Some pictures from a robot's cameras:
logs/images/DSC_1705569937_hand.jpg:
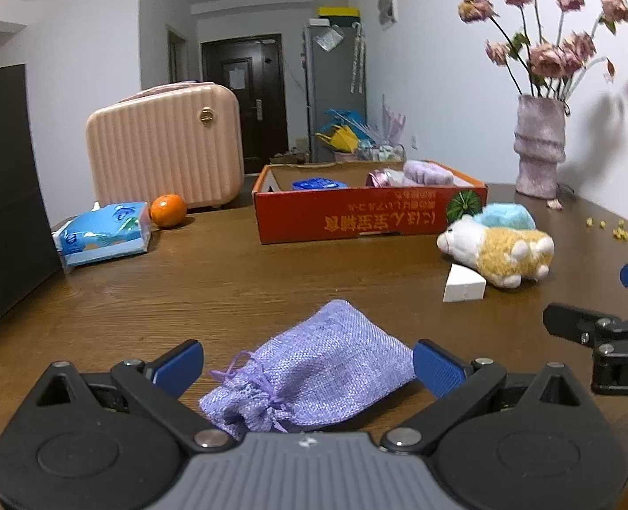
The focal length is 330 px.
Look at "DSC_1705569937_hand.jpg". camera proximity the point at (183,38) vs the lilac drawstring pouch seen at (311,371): the lilac drawstring pouch seen at (311,371)
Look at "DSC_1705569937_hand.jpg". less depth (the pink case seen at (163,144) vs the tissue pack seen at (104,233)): the tissue pack
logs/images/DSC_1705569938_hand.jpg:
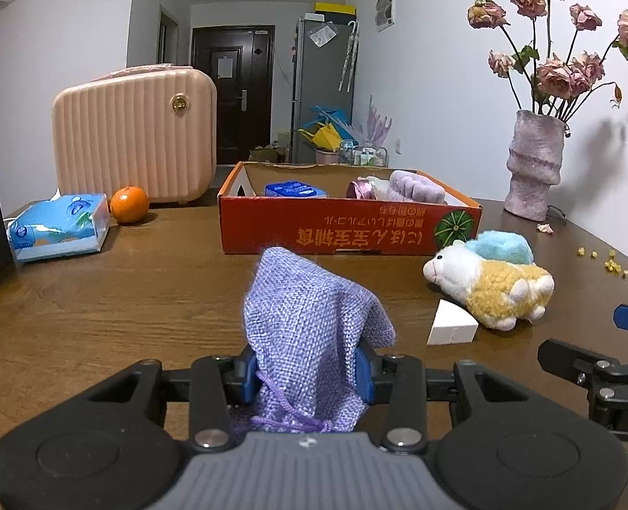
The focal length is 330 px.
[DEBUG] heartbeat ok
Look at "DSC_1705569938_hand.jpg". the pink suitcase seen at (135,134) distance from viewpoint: 46.5 cm
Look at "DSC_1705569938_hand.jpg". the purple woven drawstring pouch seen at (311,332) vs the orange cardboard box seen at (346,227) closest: the purple woven drawstring pouch
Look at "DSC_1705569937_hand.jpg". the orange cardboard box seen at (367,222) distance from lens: 43.6 cm
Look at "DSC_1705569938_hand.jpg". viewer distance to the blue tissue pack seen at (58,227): 32.6 cm
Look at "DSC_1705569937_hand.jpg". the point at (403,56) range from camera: 187.3 cm
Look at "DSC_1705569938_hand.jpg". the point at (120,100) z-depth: 43.2 cm
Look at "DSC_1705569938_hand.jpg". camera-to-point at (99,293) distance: 28.8 cm
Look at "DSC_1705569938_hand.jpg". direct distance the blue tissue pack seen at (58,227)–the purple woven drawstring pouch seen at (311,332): 38.9 cm
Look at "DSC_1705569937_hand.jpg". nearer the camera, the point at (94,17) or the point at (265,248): the point at (265,248)
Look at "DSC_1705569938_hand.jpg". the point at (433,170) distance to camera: 154.2 cm
